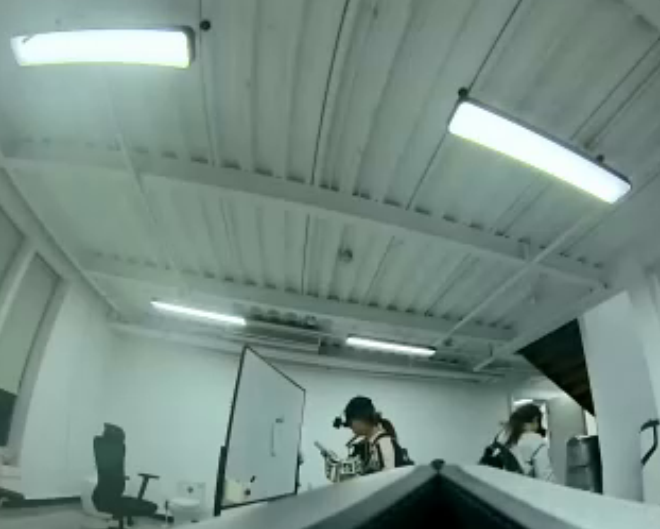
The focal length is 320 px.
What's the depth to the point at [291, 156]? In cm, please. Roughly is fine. Its depth is about 213 cm.
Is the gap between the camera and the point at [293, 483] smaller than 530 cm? yes
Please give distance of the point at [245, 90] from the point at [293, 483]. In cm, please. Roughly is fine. They're about 266 cm apart.
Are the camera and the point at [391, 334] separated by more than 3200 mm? yes
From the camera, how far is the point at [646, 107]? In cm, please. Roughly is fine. I'd estimate 115 cm.
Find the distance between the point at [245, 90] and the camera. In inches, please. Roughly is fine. Approximately 70 in.
